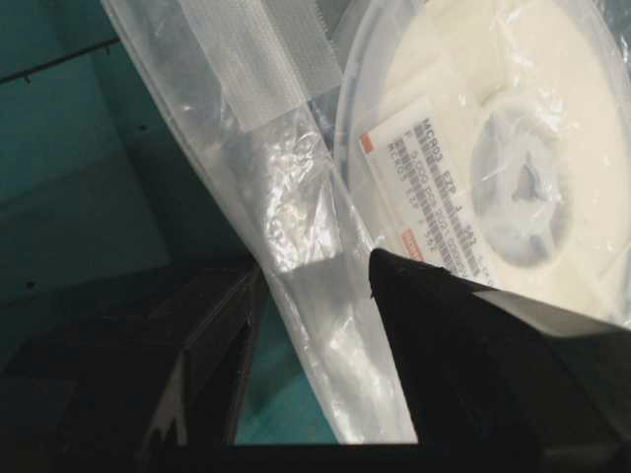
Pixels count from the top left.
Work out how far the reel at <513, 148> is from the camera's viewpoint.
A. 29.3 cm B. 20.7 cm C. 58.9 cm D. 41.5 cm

B

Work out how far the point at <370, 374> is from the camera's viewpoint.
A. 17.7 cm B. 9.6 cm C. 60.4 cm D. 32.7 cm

A

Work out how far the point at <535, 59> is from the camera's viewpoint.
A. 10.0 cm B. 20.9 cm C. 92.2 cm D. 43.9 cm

B

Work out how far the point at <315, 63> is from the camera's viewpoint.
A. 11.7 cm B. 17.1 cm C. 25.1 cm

B

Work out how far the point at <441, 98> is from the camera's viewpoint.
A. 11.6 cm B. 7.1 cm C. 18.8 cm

C

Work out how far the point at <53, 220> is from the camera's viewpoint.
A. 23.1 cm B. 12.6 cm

B

